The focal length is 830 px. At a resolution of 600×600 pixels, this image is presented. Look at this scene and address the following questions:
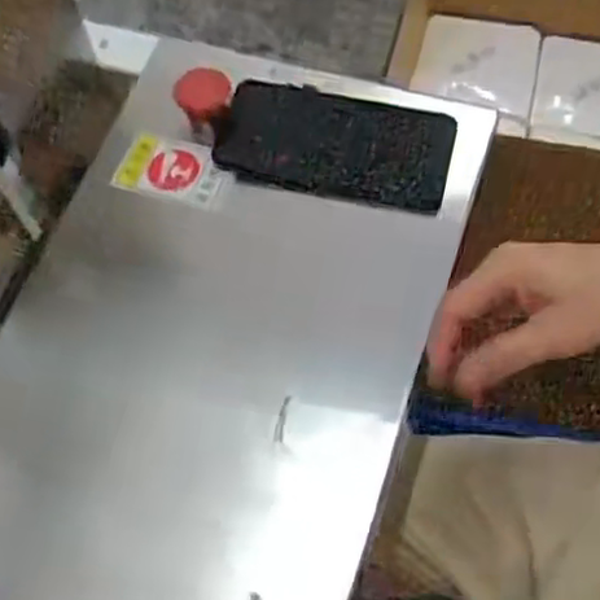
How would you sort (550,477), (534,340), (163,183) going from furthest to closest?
(550,477) → (163,183) → (534,340)

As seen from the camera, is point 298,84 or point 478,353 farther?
point 298,84

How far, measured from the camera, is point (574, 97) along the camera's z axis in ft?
2.804

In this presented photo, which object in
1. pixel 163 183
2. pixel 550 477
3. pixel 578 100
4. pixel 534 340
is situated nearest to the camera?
pixel 534 340

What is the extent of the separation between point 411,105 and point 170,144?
0.570 feet

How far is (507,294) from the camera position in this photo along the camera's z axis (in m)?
0.461

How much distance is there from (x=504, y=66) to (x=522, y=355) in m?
0.460

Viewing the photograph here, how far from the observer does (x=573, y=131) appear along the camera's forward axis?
0.819 m

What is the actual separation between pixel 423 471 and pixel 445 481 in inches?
0.93

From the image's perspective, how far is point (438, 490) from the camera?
0.680 m

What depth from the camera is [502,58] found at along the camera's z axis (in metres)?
0.833

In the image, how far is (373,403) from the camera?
567 mm

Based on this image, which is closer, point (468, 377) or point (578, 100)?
point (468, 377)

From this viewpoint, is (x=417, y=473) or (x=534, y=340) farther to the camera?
(x=417, y=473)

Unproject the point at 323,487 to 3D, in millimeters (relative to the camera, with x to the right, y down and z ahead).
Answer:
(16, 127, 557)

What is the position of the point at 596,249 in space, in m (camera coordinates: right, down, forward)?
(0.168, -0.029, 0.466)

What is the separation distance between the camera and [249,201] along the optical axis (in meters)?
0.585

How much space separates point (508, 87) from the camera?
2.726ft

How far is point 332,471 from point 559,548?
0.206m

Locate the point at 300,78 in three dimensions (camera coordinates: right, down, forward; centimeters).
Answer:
(0.1, -16.2, 63.1)

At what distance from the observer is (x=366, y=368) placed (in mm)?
571

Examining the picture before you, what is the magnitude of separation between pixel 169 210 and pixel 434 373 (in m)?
0.221

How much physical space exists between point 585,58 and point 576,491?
0.469 metres
